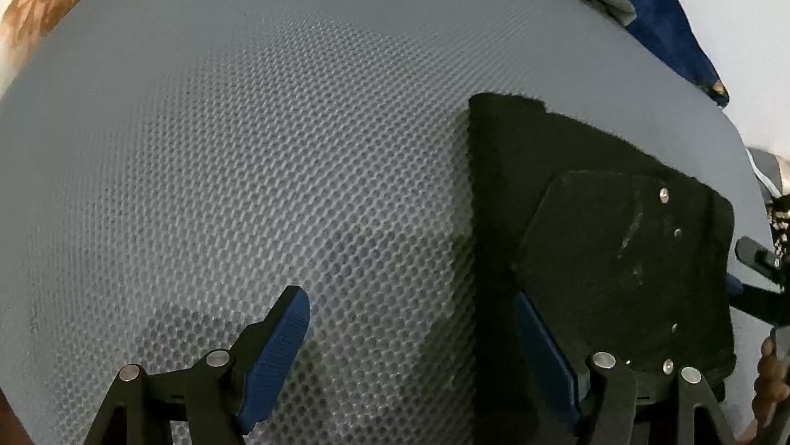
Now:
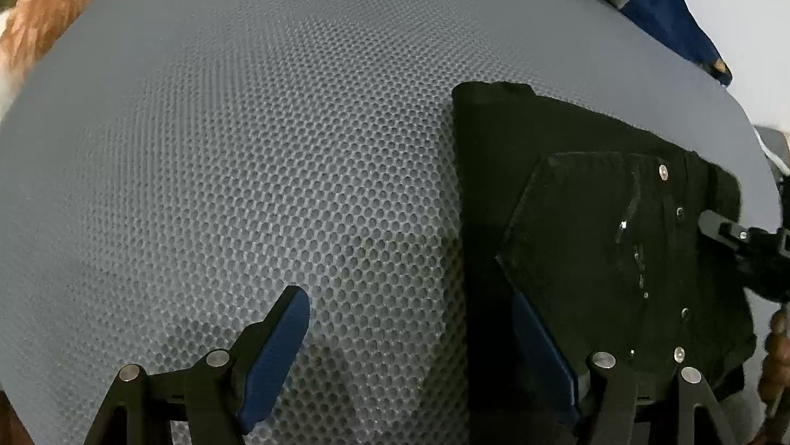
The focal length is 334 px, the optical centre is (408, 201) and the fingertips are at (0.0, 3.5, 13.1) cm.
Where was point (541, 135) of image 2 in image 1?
[553, 150]
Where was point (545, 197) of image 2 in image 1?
[556, 211]
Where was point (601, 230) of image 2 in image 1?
[605, 245]
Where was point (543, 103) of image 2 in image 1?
[555, 120]
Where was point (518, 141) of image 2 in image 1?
[530, 155]
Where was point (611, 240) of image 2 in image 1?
[613, 255]
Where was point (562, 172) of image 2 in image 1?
[573, 189]
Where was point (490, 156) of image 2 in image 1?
[503, 168]
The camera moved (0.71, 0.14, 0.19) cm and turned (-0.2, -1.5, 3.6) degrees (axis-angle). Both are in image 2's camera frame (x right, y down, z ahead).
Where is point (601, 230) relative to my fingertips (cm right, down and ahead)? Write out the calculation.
Match in image 1: (605, 245)
Lens distortion: too large to triangulate
Depth by eye: about 14.0 cm
Right of the camera: about 9.2 cm
Down from the camera: about 1.4 cm
Offset = (right, down, depth) - fingertips = (9.2, 1.4, 14.0) - (0.0, 3.5, 13.1) = (9.2, -2.1, 0.9) cm
Between the fingers? no
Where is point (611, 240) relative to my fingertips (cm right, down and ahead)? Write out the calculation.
Match in image 1: (613, 255)
Lens distortion: too large to triangulate
Depth by eye: about 13.8 cm
Right of the camera: about 9.7 cm
Down from the camera: about 1.9 cm
Offset = (right, down, depth) - fingertips = (9.7, 1.9, 13.8) - (0.0, 3.5, 13.1) = (9.7, -1.6, 0.7) cm
Between the fingers? no
